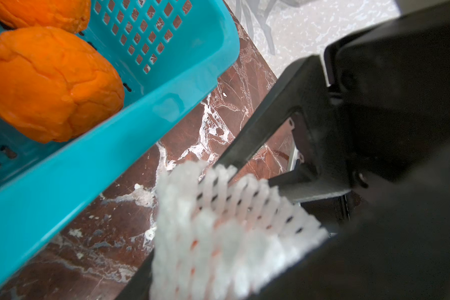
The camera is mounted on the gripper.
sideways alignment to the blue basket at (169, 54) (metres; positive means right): -0.041
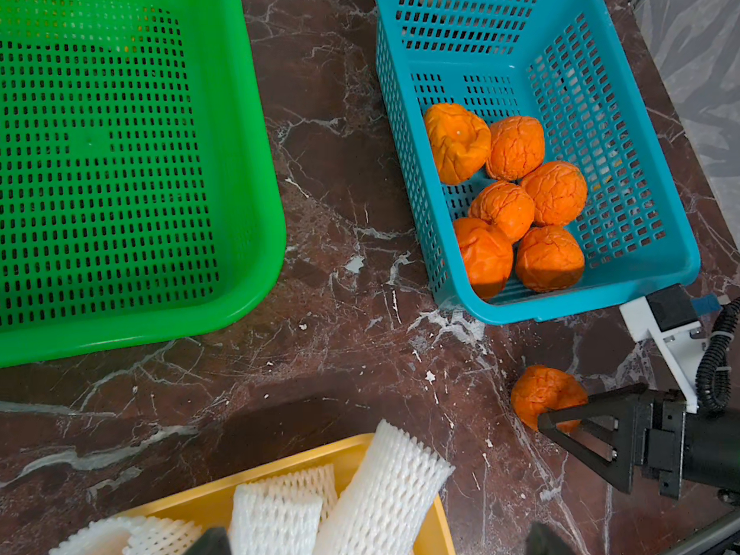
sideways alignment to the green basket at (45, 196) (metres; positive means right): -0.261
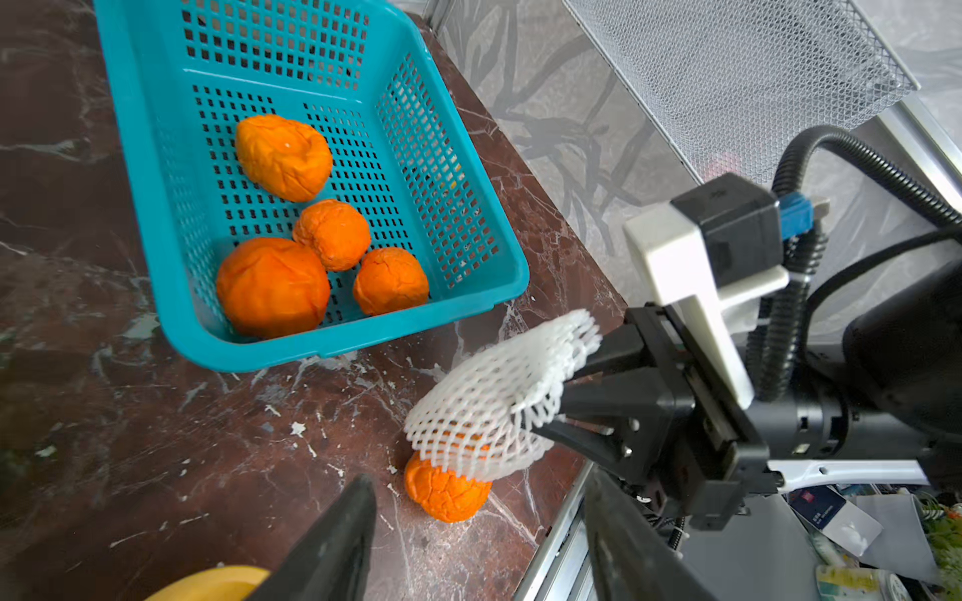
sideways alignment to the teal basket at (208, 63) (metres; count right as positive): -0.261
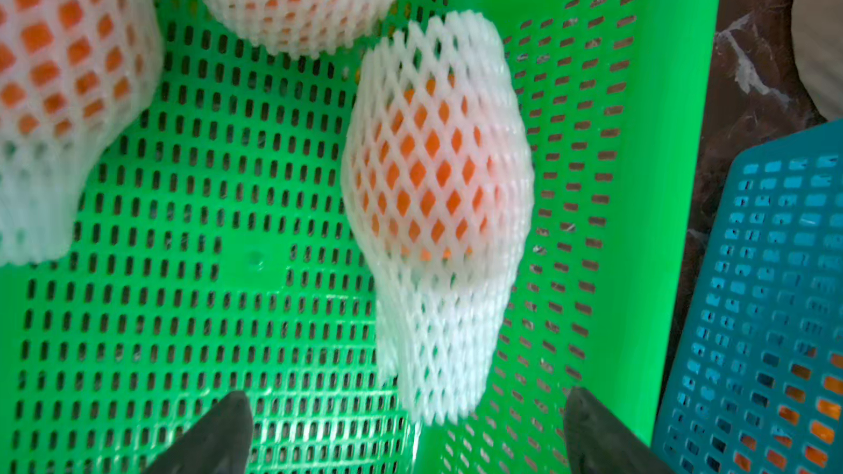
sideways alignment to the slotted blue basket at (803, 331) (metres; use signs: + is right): 0.197
